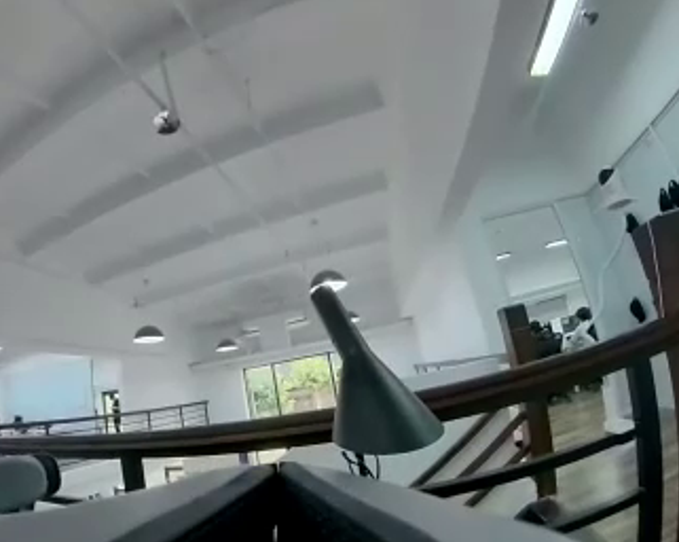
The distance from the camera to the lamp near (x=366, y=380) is 45 centimetres.
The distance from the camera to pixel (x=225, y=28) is 221 centimetres.
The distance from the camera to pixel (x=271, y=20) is 238 centimetres.
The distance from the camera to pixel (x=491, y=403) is 69 centimetres.
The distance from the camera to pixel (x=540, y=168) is 368 centimetres.
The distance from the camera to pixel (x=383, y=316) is 723 centimetres.
